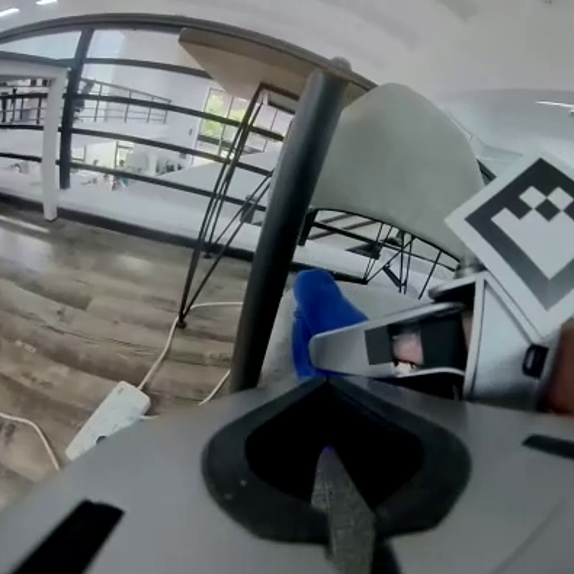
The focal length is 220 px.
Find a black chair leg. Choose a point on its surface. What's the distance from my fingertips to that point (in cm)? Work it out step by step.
Where the fingertips would meet: at (334, 371), depth ~ 11.0 cm
Black chair leg: at (287, 220), depth ~ 9.2 cm
Ahead = object depth - fingertip depth = 9.2 - 11.0 = -1.8 cm
Right of the fingertips ~ -2.2 cm
Down from the fingertips ~ -7.5 cm
Straight-line distance = sqrt(ahead**2 + right**2 + down**2) = sqrt((-1.8)**2 + (-2.2)**2 + (-7.5)**2) = 8.0 cm
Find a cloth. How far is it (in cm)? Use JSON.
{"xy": [321, 307], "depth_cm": 16.7}
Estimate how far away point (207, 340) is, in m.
0.615
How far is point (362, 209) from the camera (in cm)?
37.9
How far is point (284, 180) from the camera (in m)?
0.088
